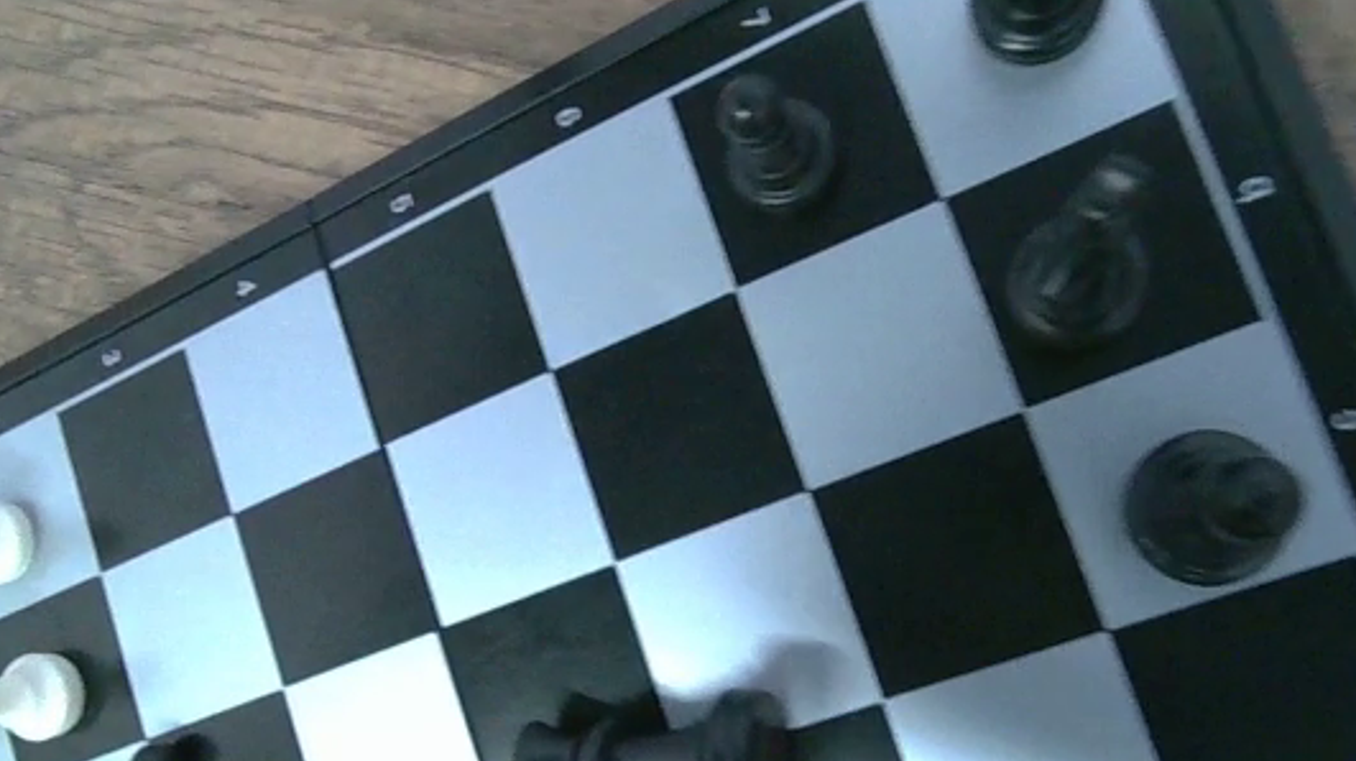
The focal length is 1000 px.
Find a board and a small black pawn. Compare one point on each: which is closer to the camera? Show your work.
Board: at (519, 427), depth ~ 15.7 cm
Small black pawn: at (729, 759), depth ~ 13.4 cm
Depths: 13.4 < 15.7
Answer: small black pawn
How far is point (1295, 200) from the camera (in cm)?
12.6
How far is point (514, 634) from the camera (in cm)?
15.7
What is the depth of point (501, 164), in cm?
15.8
